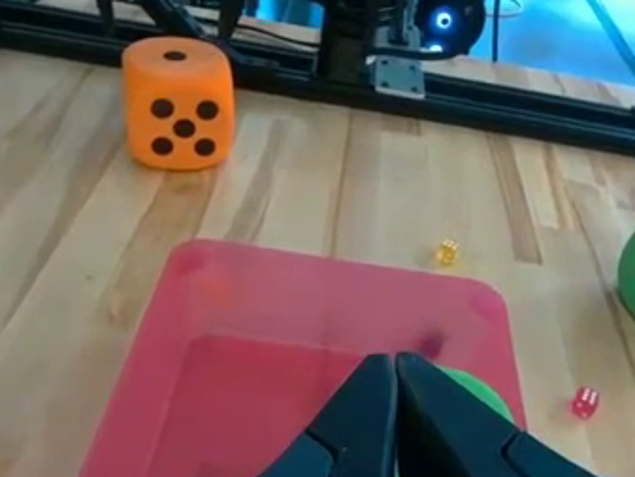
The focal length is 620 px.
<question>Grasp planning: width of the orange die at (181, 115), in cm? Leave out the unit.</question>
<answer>7.9</answer>
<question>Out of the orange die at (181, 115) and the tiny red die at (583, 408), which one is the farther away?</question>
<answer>orange die</answer>
